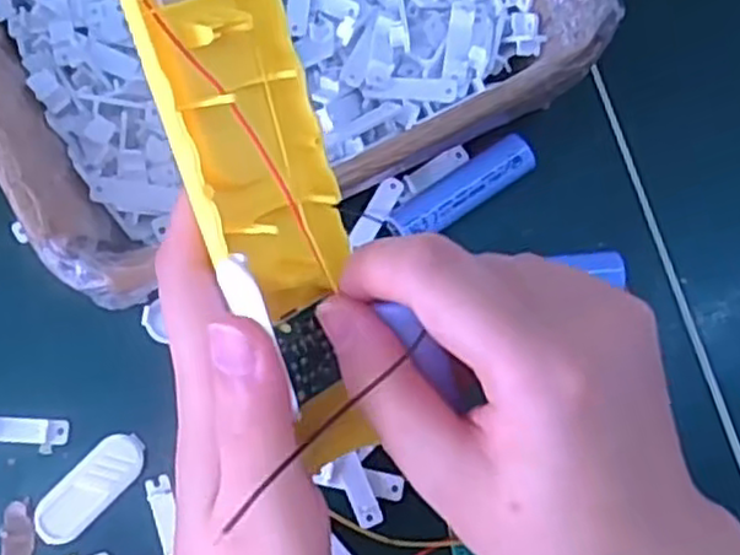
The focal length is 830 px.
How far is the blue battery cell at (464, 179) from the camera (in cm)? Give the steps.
Edge pixels: (397, 233), (529, 145)
Real span ≈ 6.8 cm
Span in pixels = √((529 − 397)² + (233 − 145)²) = 159 px
Depth = focal length × real span ÷ span in pixels = 830 × 6.8 ÷ 159 = 35.5 cm
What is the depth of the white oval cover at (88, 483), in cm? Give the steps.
Edge pixels: (40, 539), (141, 440)
Real span ≈ 5.6 cm
Span in pixels = √((141 − 40)² + (539 − 440)²) = 141 px
Depth = focal length × real span ÷ span in pixels = 830 × 5.6 ÷ 141 = 33.0 cm
